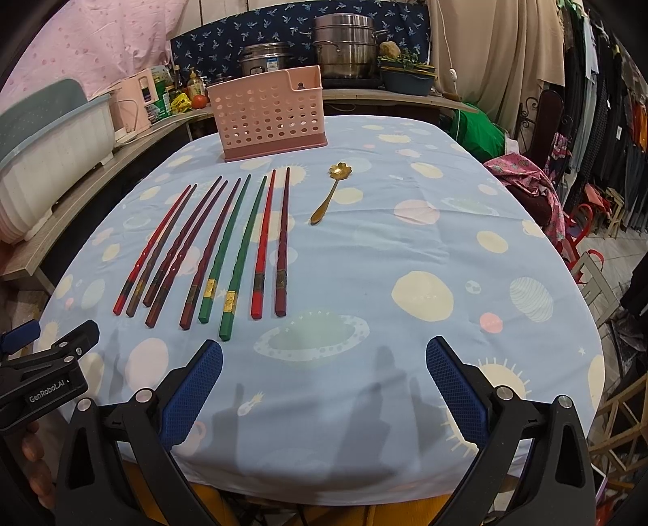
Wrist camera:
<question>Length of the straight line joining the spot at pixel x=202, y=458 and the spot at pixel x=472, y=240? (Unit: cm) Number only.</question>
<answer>27.9</answer>
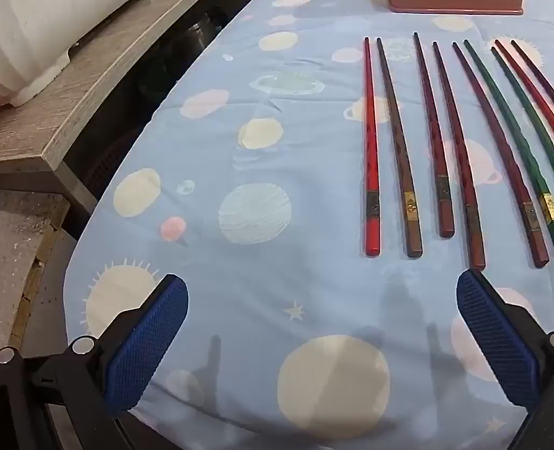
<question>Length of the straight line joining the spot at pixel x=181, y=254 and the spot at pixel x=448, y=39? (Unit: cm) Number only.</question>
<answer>31.8</answer>
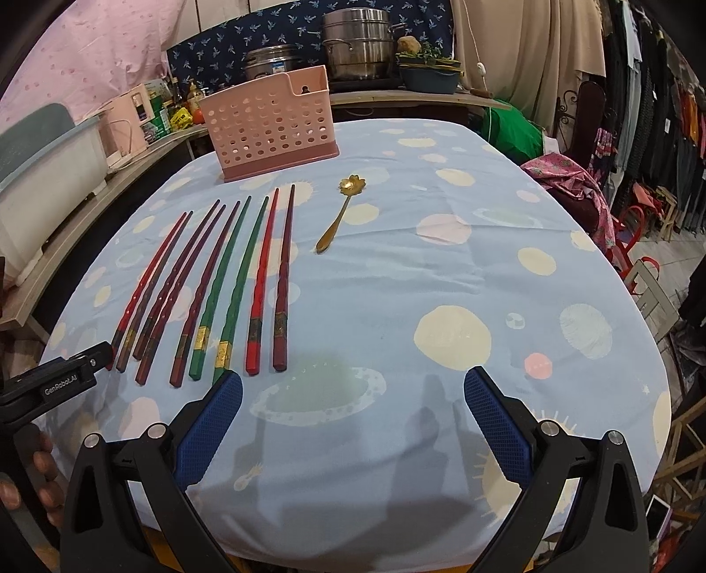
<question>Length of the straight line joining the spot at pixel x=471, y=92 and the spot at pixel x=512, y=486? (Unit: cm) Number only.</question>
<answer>123.2</answer>
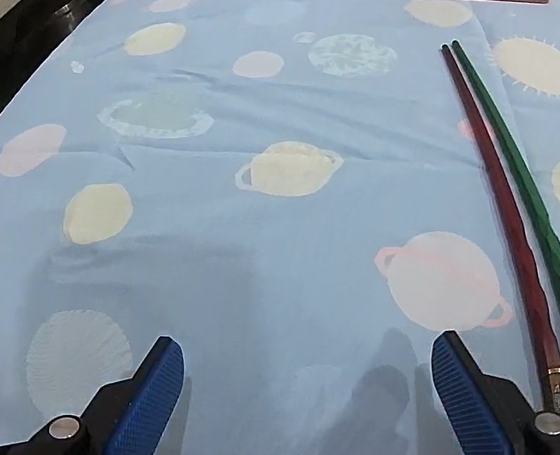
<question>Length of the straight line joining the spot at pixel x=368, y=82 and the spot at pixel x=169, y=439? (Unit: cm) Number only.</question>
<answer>19.4</answer>
